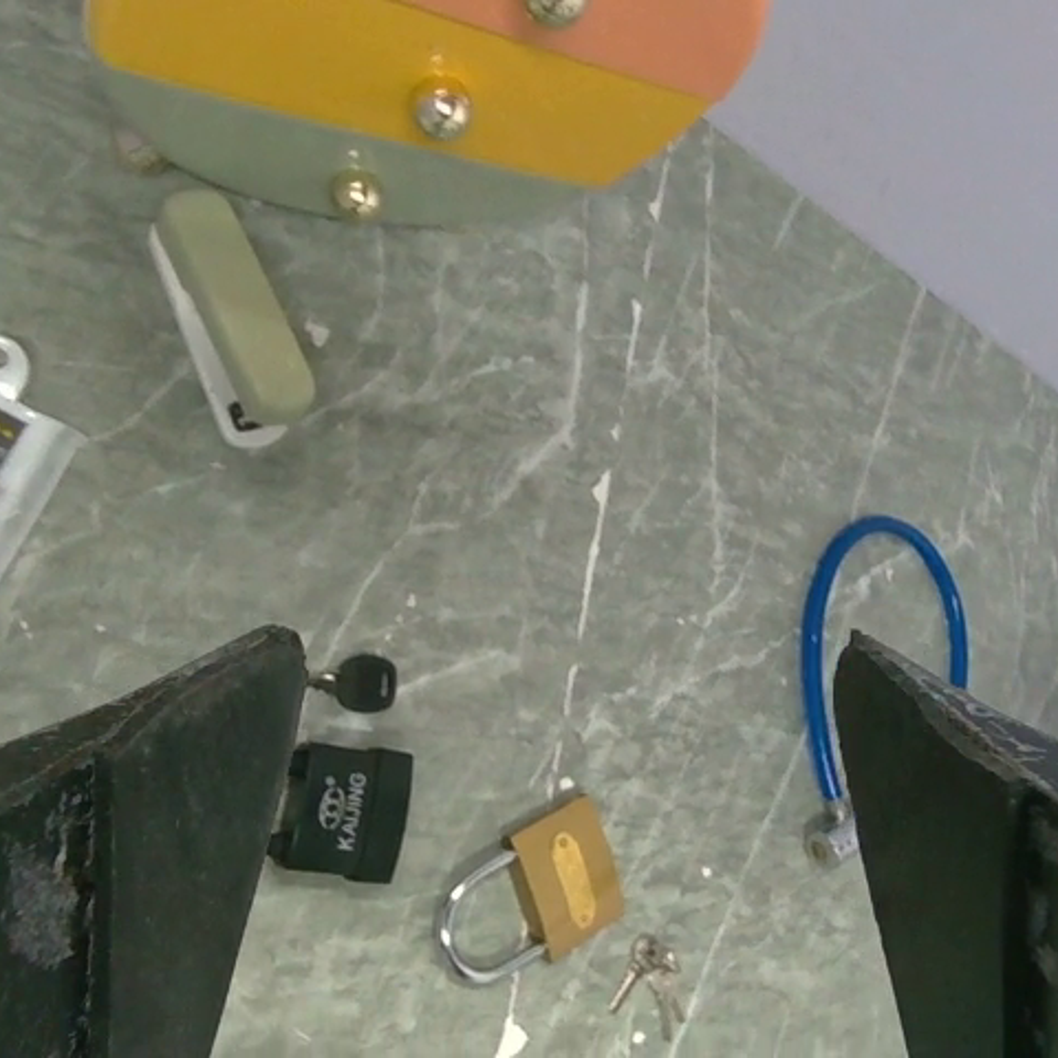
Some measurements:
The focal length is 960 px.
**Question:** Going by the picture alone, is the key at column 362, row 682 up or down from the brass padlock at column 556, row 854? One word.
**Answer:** Up.

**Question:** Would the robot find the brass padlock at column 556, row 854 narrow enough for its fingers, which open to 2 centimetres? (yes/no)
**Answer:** No.

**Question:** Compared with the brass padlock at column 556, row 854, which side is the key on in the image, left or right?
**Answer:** Left.

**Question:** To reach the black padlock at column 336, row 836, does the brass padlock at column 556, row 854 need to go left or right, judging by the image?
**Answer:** Left.

